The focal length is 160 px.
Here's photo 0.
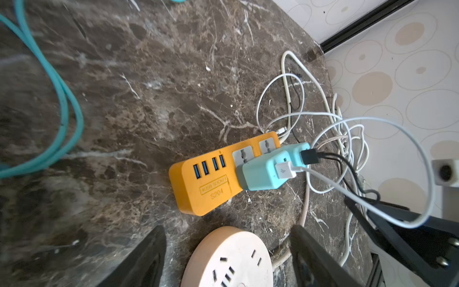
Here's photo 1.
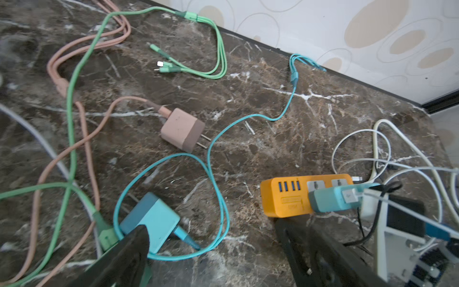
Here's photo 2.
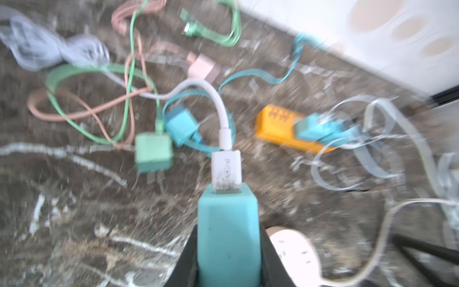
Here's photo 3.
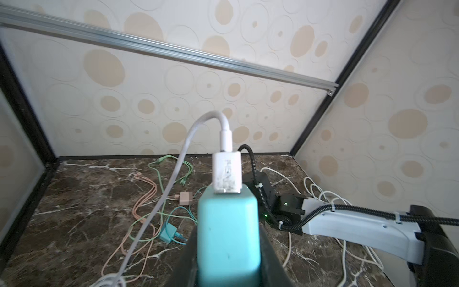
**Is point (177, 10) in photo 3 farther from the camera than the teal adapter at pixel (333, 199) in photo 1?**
Yep.

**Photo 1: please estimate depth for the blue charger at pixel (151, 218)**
About 6.6 inches.

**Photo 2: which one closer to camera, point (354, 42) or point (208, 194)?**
Point (208, 194).

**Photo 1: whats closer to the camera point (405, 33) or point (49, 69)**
Point (49, 69).

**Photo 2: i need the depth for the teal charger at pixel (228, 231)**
About 2.5 inches.

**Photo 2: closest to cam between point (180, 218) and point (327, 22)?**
Point (180, 218).

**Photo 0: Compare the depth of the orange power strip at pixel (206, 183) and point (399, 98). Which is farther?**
Point (399, 98).

